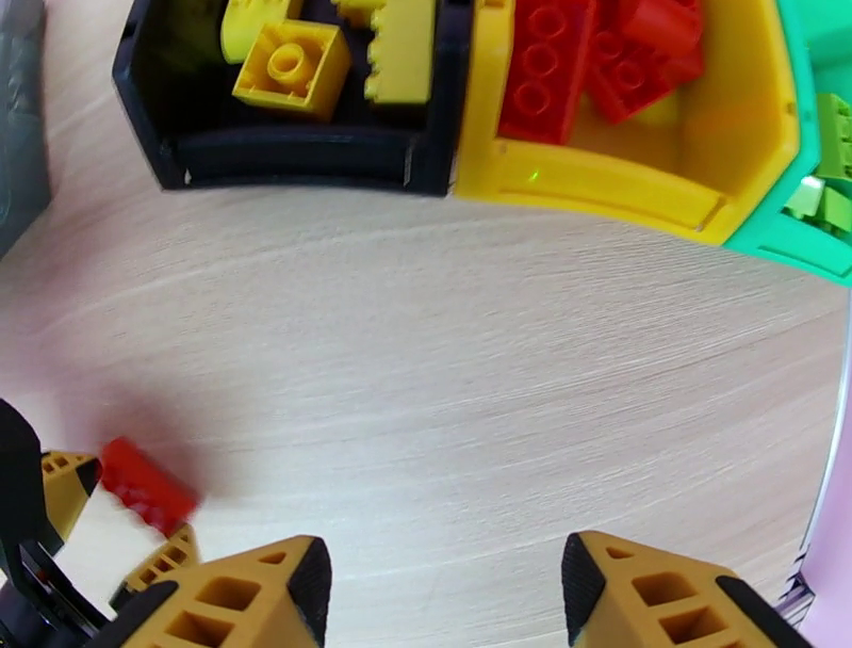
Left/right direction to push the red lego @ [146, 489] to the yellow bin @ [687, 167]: right.
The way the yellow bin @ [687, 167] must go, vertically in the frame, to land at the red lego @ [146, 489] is down.
